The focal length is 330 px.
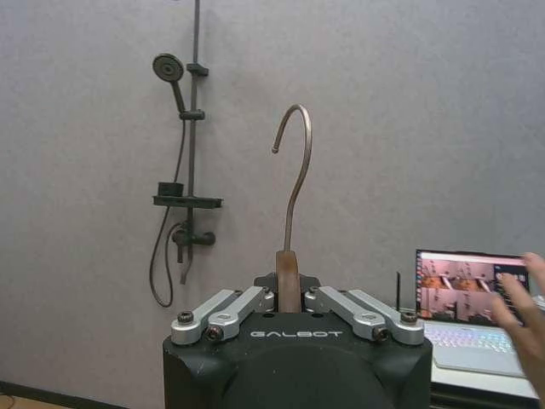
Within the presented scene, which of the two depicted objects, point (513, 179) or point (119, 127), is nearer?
point (513, 179)

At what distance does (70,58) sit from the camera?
1596 millimetres

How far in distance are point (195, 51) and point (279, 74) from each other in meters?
0.367

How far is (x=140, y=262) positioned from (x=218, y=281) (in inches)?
15.72

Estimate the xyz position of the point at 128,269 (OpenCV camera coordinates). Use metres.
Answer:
(-0.679, 0.301, 1.588)

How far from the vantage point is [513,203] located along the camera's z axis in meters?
1.204

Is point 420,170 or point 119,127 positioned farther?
point 119,127

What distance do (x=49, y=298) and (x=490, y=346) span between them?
75.99 inches

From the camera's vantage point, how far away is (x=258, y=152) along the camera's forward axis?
1.409m

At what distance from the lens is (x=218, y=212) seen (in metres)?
1.466

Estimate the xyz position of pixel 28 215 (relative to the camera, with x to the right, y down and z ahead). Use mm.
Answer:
(-1253, 44, 1711)

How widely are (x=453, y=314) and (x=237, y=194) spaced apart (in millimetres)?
914

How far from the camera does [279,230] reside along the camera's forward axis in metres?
1.409

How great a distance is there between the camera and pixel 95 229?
161.6cm

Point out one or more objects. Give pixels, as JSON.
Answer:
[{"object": "metal hook", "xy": [306, 151]}]

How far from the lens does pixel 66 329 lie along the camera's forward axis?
5.572ft

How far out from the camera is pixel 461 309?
42.18 inches
